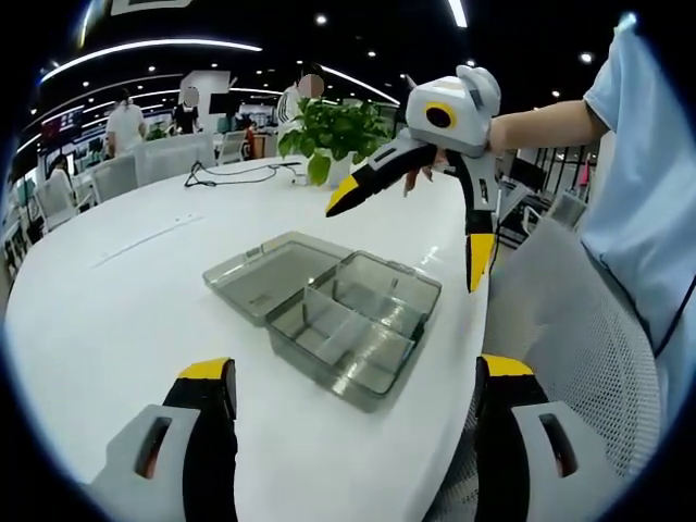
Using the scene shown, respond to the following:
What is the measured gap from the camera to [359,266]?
0.295 metres

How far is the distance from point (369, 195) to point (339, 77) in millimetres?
5561

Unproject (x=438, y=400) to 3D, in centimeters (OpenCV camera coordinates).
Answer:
(7.9, 13.0, 17.3)

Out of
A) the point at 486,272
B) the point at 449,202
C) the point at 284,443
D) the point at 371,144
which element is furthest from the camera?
the point at 449,202

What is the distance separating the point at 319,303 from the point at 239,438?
0.144 meters

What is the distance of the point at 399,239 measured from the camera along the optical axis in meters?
0.453

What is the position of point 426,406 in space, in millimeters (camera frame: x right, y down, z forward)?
(65, 131, 168)

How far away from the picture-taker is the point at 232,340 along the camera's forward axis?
19.8 cm

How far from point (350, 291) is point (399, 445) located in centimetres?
19.3

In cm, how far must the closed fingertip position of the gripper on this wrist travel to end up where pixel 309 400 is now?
8.6

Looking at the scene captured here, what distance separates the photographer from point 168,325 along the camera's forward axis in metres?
0.187

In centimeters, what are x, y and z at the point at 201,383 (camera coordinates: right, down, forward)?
(-6.4, 5.2, 7.1)

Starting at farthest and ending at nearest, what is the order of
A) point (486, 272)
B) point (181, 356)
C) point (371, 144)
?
1. point (371, 144)
2. point (486, 272)
3. point (181, 356)

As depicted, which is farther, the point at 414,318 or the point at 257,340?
the point at 414,318

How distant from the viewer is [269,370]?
181mm

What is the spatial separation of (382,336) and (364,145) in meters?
0.577

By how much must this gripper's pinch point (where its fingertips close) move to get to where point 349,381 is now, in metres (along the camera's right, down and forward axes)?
(-0.006, 0.025, 0.026)

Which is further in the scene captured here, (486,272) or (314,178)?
(314,178)

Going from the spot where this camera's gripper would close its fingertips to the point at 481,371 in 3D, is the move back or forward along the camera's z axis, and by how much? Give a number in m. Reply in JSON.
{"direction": "back", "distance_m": 0.028}

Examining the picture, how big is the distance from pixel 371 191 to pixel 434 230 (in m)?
0.351

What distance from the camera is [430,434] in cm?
14.3

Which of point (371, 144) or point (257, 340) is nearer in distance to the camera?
point (257, 340)

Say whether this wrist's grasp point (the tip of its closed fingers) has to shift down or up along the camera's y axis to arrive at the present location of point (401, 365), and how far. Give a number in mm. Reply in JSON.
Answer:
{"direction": "down", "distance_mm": 21}

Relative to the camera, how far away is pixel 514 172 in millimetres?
2624

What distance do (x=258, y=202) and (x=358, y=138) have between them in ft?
1.117

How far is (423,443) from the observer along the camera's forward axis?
0.136 m

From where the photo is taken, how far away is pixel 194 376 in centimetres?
7.3
